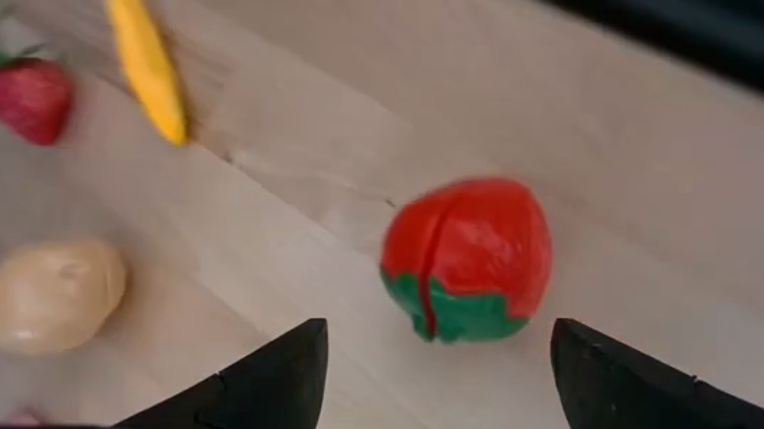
Operator: In top-left-origin pixel coordinates, would checking whether the y of the tan plastic potato exceeds the y of the strawberry located at (20, 84) return true?
Options: yes | no
Robot: yes
Operator: In a selfie-style mirrored version of this photo, is the strawberry located at (20, 84) on the left side?
Options: yes | no
Robot: no
